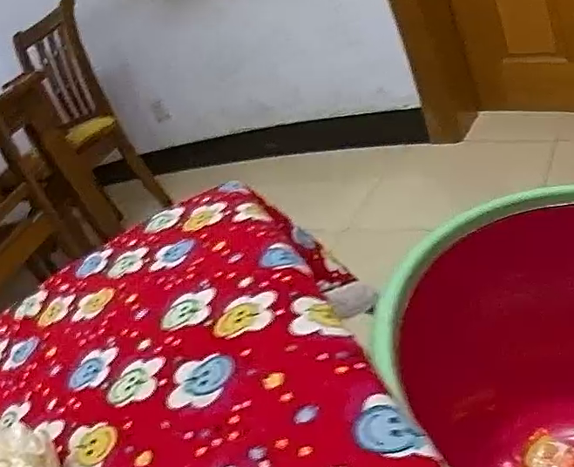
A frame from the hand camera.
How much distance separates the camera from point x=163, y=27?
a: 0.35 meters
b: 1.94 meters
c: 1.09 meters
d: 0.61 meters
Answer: b
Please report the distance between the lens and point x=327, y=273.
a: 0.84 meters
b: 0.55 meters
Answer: b
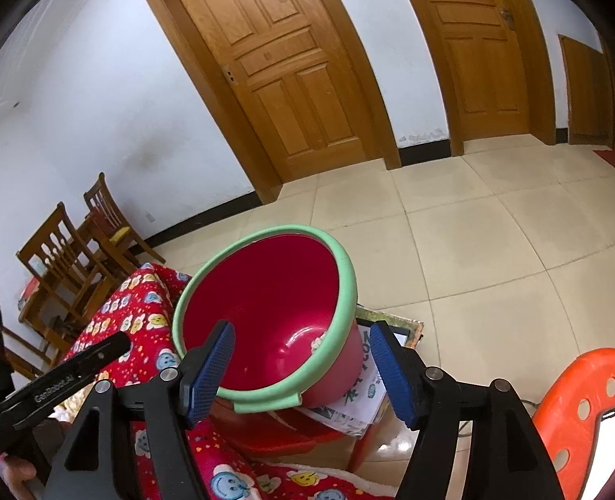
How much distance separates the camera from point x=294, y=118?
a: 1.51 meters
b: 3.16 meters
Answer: a
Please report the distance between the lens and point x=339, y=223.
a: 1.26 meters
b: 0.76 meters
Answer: a
